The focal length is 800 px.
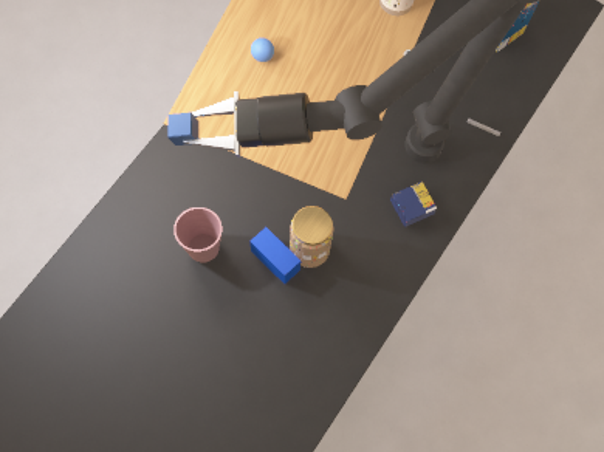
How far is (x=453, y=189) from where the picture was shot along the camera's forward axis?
1.428 m

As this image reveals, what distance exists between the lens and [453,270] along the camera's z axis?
2.072 meters

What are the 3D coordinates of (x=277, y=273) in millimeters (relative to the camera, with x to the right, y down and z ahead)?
(-39, 80, 1335)

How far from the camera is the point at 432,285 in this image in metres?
2.055

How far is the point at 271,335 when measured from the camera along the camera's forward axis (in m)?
1.326

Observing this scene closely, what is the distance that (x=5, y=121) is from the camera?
2185mm

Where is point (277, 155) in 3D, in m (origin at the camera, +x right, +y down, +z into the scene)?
(-0.041, -0.124, 1.441)

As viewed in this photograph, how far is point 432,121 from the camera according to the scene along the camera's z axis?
52.46 inches

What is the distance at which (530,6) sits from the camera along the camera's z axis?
1445mm

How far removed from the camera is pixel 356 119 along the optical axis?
1091 mm

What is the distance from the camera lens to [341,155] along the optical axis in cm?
144.5

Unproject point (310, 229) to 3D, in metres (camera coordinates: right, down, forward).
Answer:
(0.015, 0.007, 1.261)
